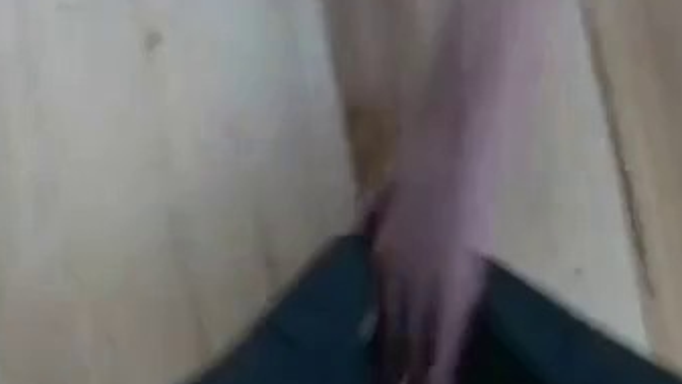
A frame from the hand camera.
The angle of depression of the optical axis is 83 degrees.
